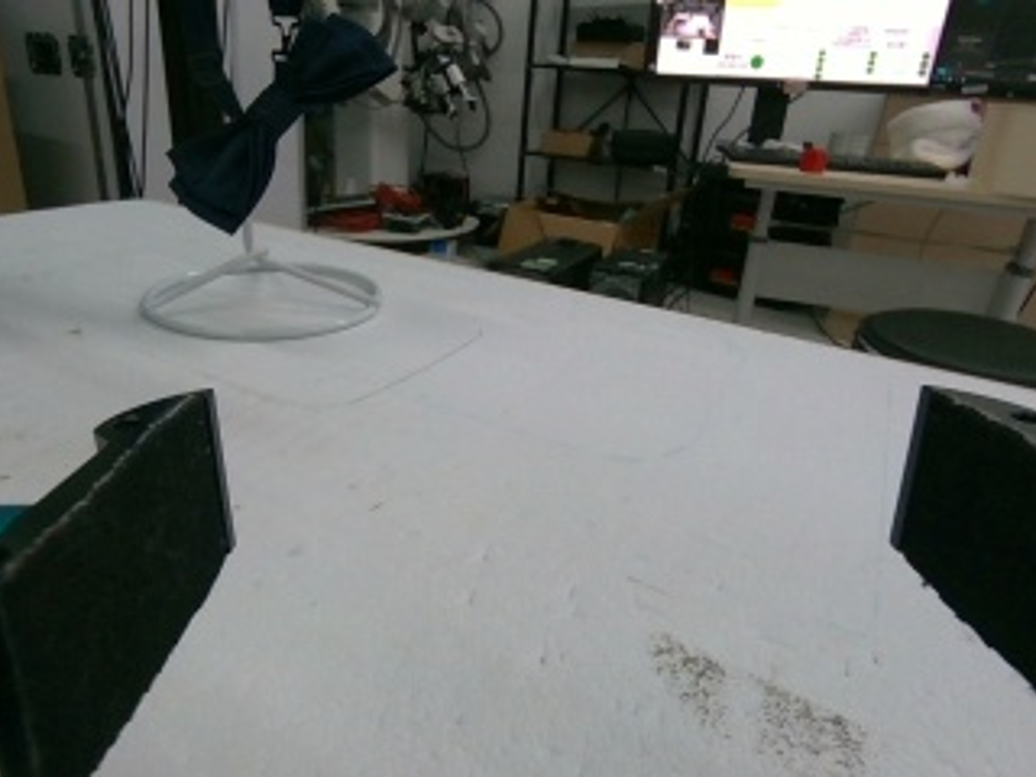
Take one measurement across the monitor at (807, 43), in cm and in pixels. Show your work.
Actual size ≈ 57.4 cm
Edge pixels: (655, 43), (937, 43)
Size in the image = 937 - 655 = 282 px
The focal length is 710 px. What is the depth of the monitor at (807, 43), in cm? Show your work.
Distance = focal length × actual size / size in the image = 710 × 57.4 / 282 = 144.5 cm
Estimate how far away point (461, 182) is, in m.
3.226
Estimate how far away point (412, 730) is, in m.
0.157
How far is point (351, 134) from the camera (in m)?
3.095
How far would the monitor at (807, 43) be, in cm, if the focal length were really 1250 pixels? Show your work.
Distance = focal length × actual size / size in the image = 1250 × 57.4 / 282 = 254.4 cm
